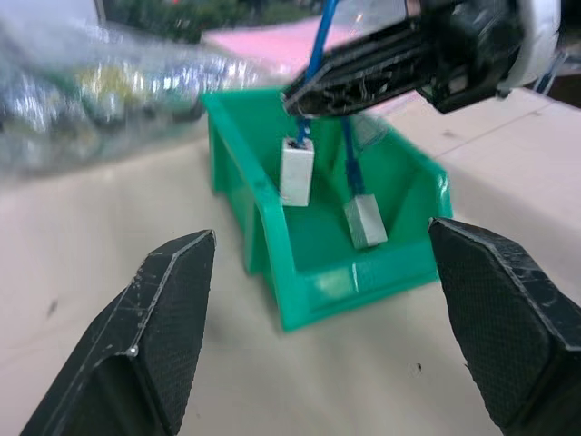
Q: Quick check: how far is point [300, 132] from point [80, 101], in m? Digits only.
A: 0.206
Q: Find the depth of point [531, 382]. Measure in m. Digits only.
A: 0.061
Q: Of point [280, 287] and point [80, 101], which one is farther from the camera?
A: point [80, 101]
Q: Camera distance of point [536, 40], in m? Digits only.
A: 0.143
